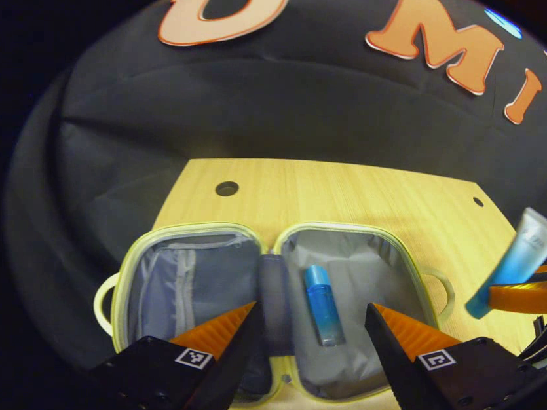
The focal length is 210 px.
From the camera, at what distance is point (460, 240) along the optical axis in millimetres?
377

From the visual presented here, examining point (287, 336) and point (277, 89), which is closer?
point (287, 336)

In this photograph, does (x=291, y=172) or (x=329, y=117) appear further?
(x=291, y=172)

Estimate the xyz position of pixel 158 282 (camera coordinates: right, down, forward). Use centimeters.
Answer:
(-18.8, 12.9, 27.3)

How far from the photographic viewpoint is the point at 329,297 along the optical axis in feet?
0.889

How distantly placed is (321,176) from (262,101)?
0.280m

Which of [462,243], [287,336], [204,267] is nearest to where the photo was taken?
[287,336]

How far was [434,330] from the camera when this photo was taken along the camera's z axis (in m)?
0.070

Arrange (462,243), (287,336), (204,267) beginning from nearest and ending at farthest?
(287,336) < (204,267) < (462,243)

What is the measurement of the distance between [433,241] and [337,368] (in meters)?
0.385

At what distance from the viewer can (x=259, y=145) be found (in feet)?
1.793

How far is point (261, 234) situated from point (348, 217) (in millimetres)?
199

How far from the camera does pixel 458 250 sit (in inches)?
13.88

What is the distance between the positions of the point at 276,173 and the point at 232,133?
0.571 ft

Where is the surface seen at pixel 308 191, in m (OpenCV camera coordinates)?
(0.087, -0.038, 0.513)

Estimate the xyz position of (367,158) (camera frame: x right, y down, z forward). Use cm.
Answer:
(27.4, -16.3, 57.1)

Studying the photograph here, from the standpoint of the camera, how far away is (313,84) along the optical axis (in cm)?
38.0

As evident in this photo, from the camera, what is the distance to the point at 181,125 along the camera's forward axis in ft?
1.548

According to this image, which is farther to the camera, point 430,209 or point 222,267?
point 430,209

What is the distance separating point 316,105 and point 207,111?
25.5 centimetres

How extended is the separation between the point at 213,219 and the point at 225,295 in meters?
0.206

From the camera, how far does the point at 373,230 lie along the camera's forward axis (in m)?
0.332

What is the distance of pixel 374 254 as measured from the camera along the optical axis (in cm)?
34.5
